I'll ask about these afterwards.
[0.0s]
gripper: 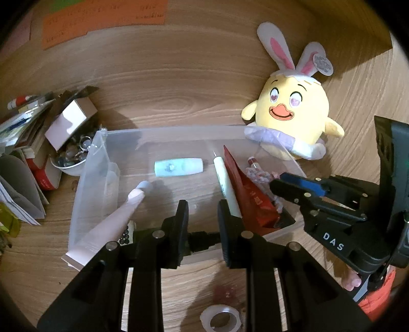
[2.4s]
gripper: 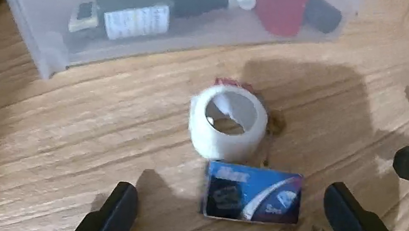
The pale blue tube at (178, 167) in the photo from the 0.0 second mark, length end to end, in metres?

0.074m end to end.

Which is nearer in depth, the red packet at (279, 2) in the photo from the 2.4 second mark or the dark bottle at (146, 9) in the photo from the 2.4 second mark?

The dark bottle, I think.

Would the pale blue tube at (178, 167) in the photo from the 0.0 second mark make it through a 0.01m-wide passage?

nope

